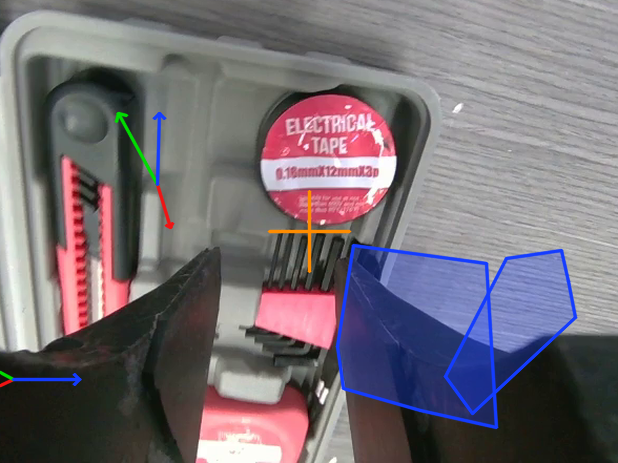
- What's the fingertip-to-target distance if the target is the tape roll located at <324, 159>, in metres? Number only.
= 0.038
